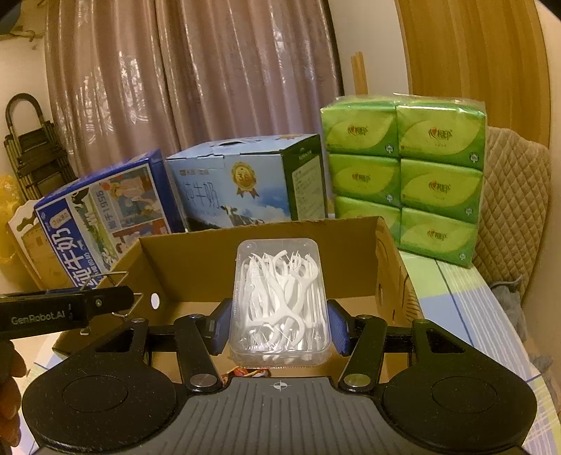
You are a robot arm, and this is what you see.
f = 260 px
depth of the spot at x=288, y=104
Approximately 113.5 centimetres.
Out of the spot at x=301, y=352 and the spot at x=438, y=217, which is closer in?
The spot at x=301, y=352.
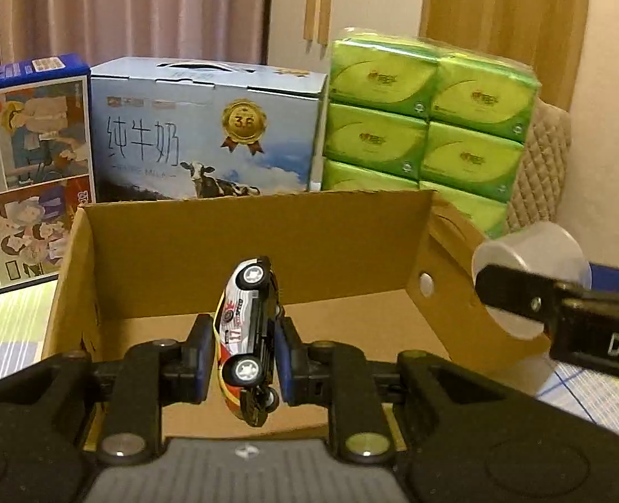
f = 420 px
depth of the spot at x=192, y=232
Approximately 33.4 centimetres.
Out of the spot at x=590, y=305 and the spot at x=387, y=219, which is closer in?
The spot at x=590, y=305.
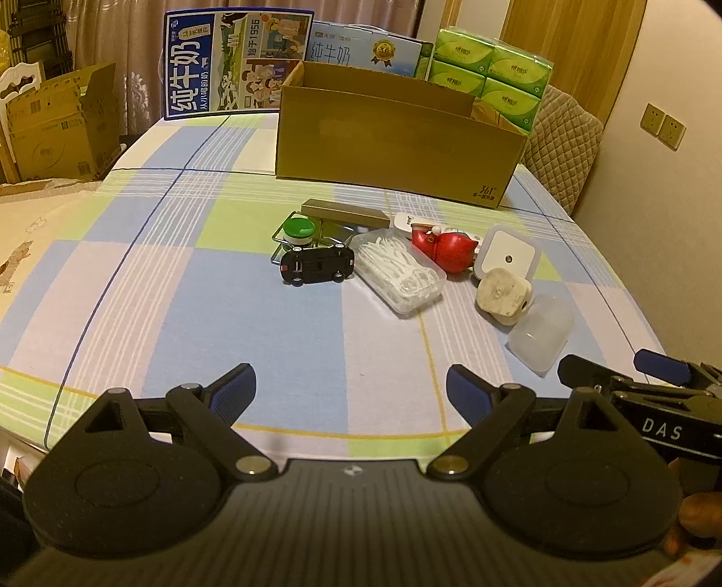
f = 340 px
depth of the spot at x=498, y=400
Approximately 9.3 centimetres.
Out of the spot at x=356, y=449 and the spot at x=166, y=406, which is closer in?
The spot at x=166, y=406.
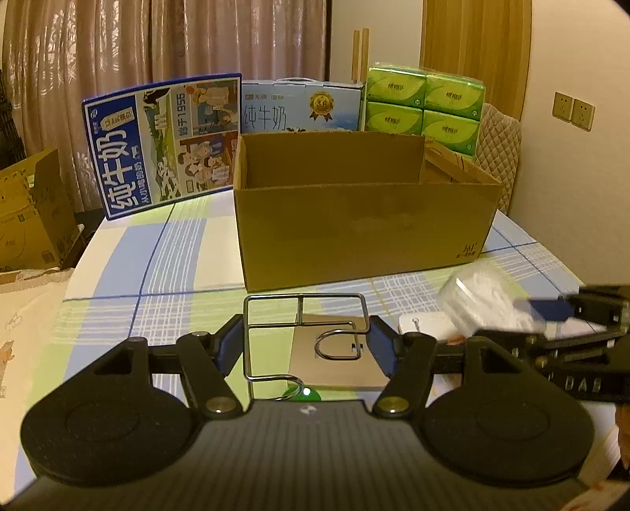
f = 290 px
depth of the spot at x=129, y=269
Approximately 34.9 centimetres.
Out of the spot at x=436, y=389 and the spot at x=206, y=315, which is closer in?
The spot at x=436, y=389.
